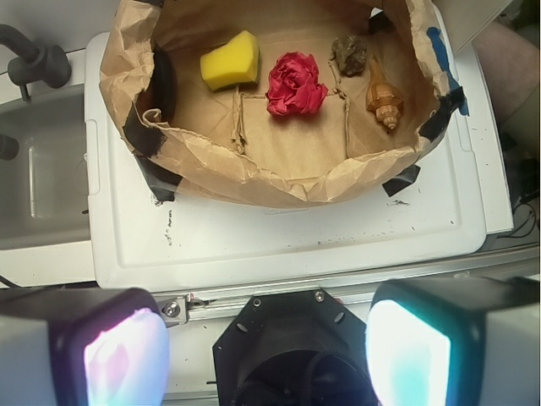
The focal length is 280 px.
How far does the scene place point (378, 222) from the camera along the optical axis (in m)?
0.280

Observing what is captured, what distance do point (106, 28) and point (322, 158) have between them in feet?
0.946

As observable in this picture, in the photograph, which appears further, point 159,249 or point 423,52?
point 159,249

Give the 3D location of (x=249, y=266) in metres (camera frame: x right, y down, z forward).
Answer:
(-0.007, 0.059, 0.281)

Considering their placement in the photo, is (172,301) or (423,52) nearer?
(423,52)

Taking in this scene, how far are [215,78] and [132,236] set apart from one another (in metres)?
0.181

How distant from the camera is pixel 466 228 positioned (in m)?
0.277

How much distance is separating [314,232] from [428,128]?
14.5cm

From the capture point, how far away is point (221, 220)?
0.936 feet

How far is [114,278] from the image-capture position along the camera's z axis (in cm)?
28.5

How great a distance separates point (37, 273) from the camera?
0.997 feet

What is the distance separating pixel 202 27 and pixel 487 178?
13.62 inches

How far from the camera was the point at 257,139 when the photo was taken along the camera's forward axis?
0.943ft

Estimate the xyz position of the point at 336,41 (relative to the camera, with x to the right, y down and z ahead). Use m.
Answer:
(0.082, -0.169, 0.276)

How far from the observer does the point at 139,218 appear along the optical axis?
0.948ft

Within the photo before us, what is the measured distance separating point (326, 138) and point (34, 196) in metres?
0.410

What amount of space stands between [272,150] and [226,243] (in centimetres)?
10.6

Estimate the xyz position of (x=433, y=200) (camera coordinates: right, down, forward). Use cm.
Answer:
(18.2, -0.6, 28.0)

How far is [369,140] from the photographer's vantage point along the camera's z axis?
0.283m

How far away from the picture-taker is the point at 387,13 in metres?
0.238

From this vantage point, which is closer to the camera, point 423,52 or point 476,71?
point 423,52
